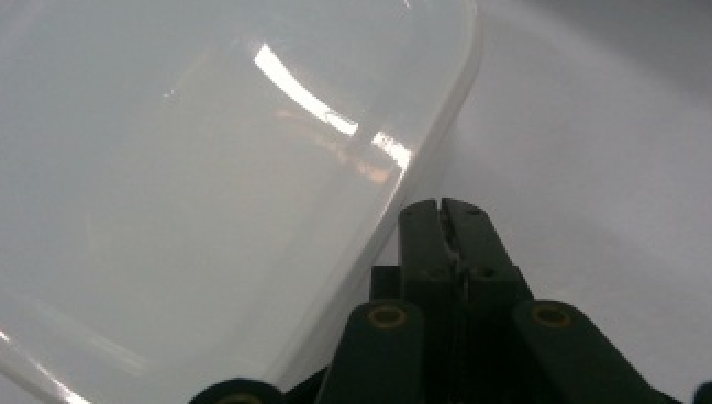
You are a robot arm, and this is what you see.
The estimated depth of the point at (7, 55) from the camera is 20.2cm.
The point at (521, 132) has a depth from the camera of 16.0cm.
From the viewpoint of this photo, the point at (251, 312) is 15.2cm away.
Seen from the camera, of the point at (313, 343) and the point at (51, 222) the further one is the point at (51, 222).
A string stretched from the point at (18, 84) to the point at (51, 222) would measure 6.1cm.
From the viewpoint of this photo, the point at (18, 84) is 19.7cm away.
